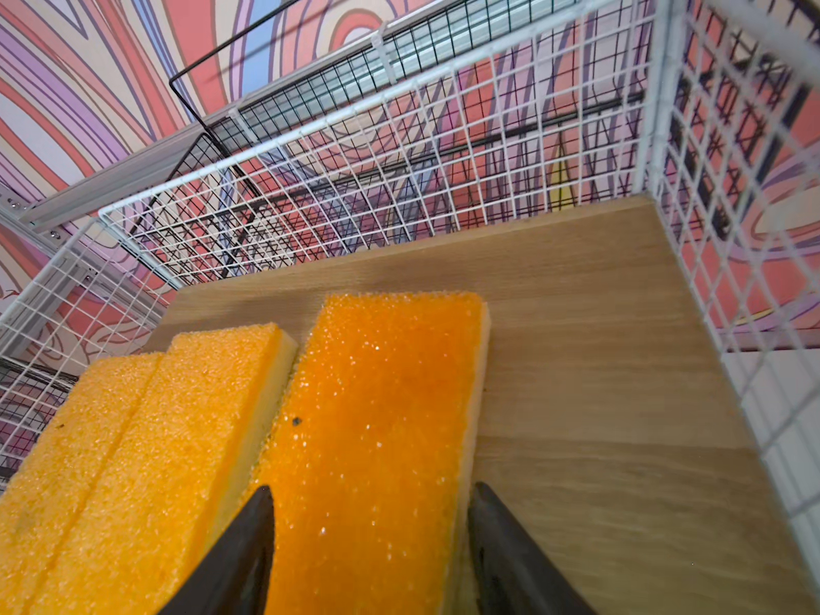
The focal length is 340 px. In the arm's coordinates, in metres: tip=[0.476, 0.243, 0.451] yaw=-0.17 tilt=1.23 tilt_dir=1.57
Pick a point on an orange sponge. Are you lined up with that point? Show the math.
Orange sponge: at (363, 466)
Where the gripper would land if lowered straight down: (362, 503)
Gap right in the image ≈ 0.001 m
Gap up in the image ≈ 0.008 m
Image right, in the arm's axes = (cos(yaw), sin(yaw)) = (cos(-0.17), sin(-0.17)) = (0.986, -0.169)
Image up, in the arm's axes = (-sin(yaw), cos(yaw)) = (0.169, 0.986)
Move = gap right × image right + gap up × image up = 0.001 × (0.986, -0.169) + 0.008 × (0.169, 0.986) = (0.002, 0.008) m
Target = tip + move = (0.476, 0.243) + (0.002, 0.008) = (0.478, 0.251) m
Distance to move = √(0.002² + 0.008²) = 0.008 m
Lined up (within 0.02 m)? 0.008 < 0.02, so yes
